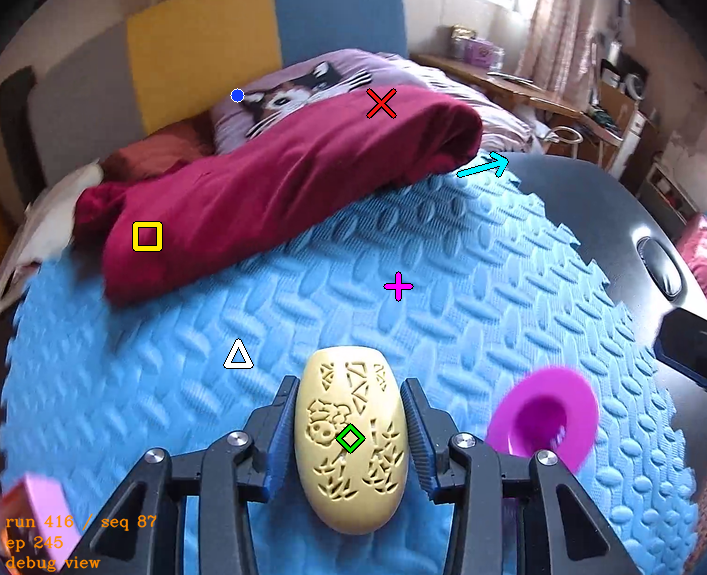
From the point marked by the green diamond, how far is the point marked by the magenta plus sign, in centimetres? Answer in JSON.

{"answer_cm": 9.6}

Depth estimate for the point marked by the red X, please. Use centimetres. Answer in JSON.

{"answer_cm": 19.7}

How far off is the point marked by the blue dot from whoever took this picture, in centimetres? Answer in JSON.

{"answer_cm": 49.0}

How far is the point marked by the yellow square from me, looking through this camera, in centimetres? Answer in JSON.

{"answer_cm": 13.9}

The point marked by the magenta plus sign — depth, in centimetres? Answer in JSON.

{"answer_cm": 16.2}

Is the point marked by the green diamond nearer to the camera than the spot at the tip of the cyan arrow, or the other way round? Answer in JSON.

{"answer": "point marked by the green diamond"}

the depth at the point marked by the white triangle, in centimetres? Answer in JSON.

{"answer_cm": 13.5}

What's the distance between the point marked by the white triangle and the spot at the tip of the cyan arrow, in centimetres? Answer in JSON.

{"answer_cm": 37.8}

